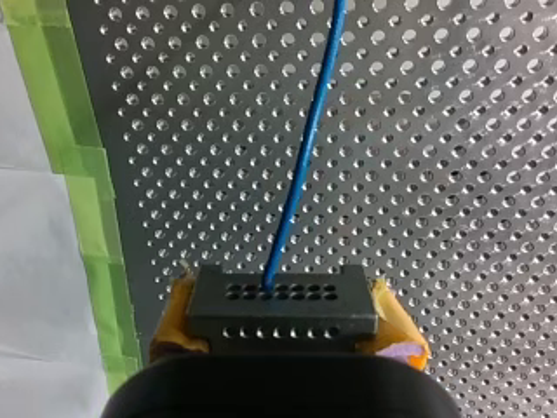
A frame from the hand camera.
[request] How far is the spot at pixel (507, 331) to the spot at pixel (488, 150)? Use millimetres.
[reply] 172
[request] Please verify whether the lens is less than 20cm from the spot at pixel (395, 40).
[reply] no
